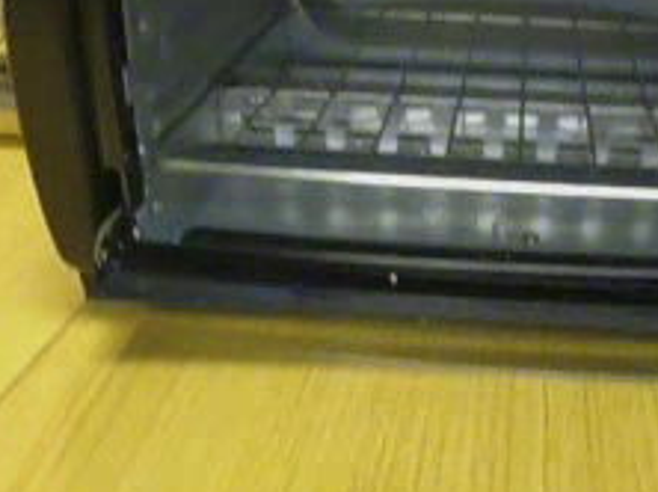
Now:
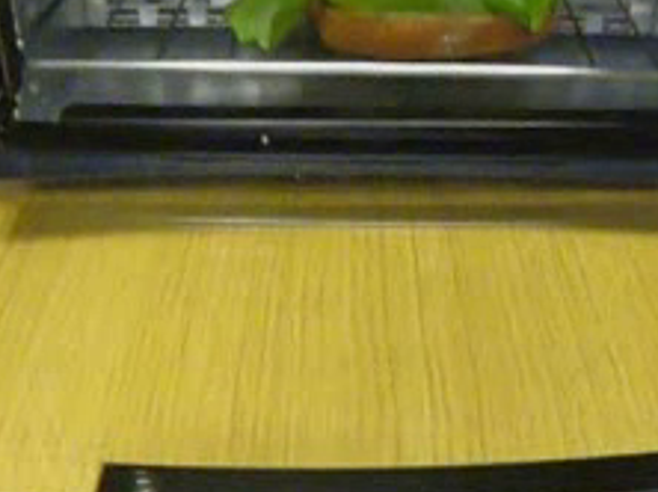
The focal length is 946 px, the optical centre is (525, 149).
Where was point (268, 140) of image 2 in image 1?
[398, 279]
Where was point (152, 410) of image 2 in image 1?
out of view
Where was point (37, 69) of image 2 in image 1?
[160, 187]
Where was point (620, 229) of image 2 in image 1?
out of view
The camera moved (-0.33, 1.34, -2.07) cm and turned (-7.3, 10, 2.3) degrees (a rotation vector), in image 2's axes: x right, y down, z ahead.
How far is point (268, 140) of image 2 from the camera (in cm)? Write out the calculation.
Same point in image 1: (398, 279)
Lens distortion: too large to triangulate
Depth: about 29.0 cm
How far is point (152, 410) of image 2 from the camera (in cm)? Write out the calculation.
Same point in image 1: out of view, so can't triangulate
Depth: about 21.6 cm
